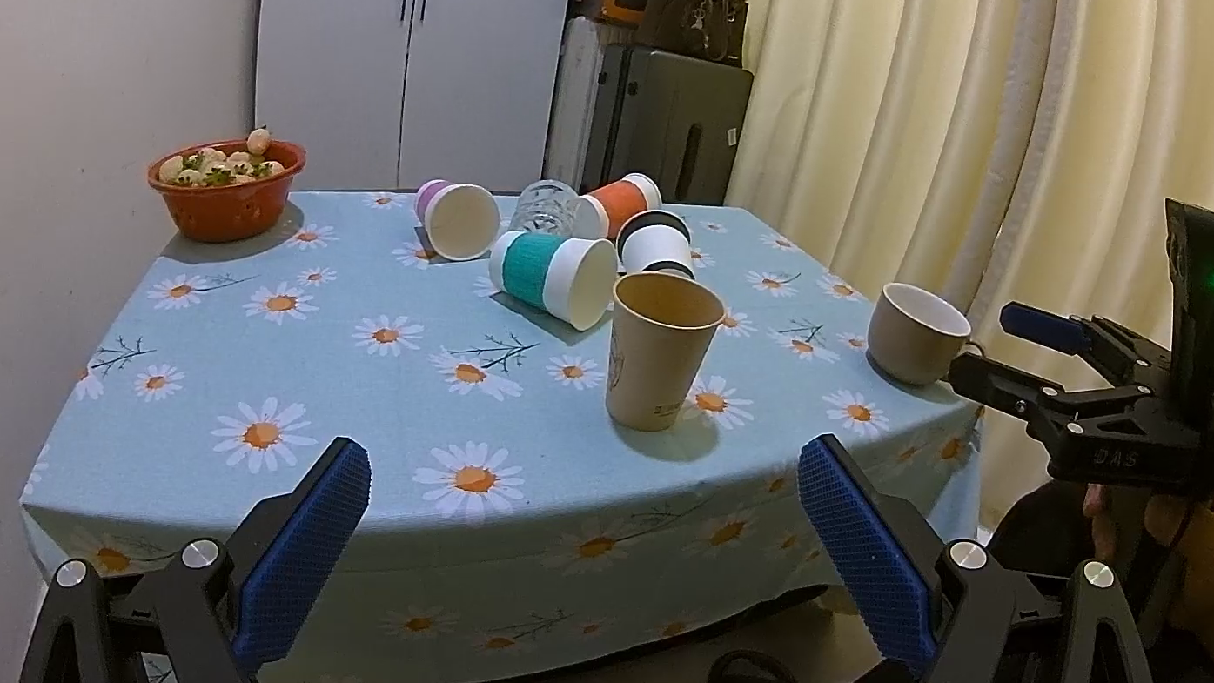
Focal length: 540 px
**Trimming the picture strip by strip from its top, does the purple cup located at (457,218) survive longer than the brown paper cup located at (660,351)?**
No

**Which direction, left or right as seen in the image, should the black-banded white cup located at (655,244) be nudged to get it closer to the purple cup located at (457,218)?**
Left

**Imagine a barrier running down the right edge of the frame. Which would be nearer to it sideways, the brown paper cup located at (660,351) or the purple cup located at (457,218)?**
The brown paper cup

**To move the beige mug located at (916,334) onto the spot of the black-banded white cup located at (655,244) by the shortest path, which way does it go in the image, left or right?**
Left

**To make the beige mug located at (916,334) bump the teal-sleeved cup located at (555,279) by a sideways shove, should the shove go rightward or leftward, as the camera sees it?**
Leftward

